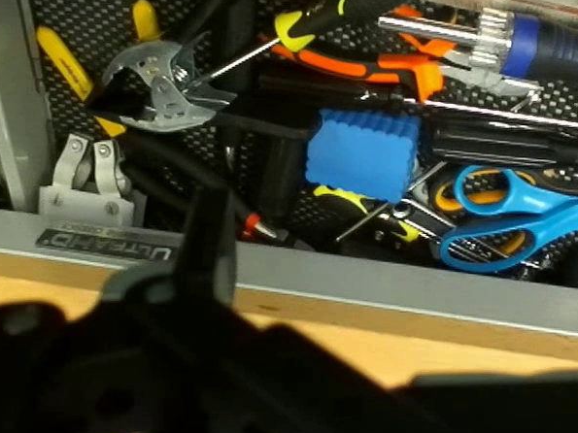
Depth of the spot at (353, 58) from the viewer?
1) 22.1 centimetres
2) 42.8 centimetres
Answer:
2
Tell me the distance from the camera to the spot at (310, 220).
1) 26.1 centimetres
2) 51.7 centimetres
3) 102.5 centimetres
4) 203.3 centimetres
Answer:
2
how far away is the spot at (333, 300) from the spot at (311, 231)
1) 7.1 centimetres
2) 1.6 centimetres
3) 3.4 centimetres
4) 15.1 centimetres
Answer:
1
